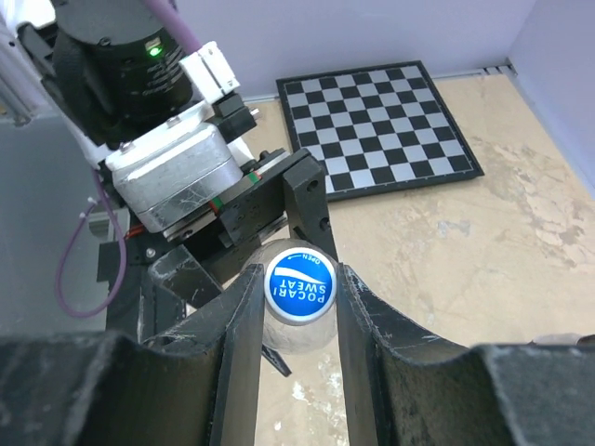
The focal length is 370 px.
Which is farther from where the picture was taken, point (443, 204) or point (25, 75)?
point (25, 75)

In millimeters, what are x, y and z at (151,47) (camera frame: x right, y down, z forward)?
(-73, -86, 171)

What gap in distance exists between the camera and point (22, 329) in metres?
0.503

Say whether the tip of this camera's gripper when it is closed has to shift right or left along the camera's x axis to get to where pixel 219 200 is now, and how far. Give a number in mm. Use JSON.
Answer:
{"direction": "left", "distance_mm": 42}

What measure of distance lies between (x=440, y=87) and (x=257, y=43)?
388 mm

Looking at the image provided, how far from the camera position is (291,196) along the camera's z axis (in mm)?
200

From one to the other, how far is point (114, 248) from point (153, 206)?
501 millimetres

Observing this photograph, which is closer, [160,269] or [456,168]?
[160,269]

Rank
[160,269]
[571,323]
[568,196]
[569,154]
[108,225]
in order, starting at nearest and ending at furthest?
[160,269] → [571,323] → [108,225] → [568,196] → [569,154]

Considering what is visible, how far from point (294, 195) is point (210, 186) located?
6.5 centimetres

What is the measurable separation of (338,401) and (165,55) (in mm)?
184

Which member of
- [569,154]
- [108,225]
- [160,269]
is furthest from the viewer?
[569,154]

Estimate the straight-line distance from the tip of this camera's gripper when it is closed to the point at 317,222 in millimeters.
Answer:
72

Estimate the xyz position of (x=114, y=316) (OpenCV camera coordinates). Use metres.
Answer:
(-0.270, 0.124, 0.515)

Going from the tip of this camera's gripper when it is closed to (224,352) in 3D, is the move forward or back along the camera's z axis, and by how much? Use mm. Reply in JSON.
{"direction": "back", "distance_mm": 116}

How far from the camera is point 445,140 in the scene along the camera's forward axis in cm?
66.6

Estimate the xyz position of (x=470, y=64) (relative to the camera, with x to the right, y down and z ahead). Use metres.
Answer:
(0.383, -0.378, 0.835)

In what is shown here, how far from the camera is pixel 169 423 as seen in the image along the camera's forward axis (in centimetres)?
3.0

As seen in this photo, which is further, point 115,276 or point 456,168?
point 456,168

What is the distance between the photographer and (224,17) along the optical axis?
2.091ft

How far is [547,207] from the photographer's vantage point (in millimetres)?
621

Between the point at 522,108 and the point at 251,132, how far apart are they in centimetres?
55.4

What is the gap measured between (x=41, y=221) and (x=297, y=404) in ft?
1.636

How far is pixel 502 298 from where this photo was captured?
0.539m

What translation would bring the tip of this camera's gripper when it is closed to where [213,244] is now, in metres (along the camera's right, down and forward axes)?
(-0.055, -0.008, 0.076)

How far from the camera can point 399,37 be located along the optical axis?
0.741 meters

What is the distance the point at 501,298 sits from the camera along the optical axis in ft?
1.769
